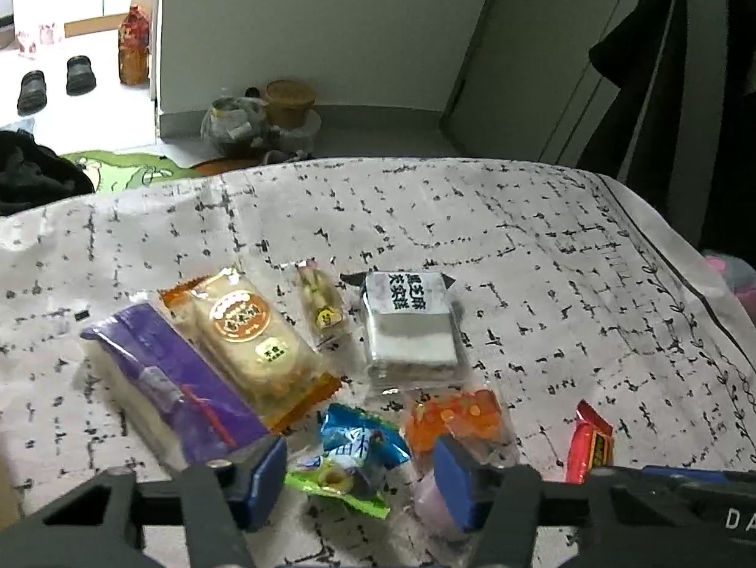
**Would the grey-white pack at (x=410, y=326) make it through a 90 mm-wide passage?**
Yes.

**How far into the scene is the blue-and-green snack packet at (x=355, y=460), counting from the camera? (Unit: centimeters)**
19.0 cm.

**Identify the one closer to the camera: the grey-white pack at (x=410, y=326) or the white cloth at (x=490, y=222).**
The grey-white pack.

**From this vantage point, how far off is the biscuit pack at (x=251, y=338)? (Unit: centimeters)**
22.3 cm.

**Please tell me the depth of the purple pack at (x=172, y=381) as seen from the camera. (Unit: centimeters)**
19.1 cm.

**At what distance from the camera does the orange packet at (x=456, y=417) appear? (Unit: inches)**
8.6 in.

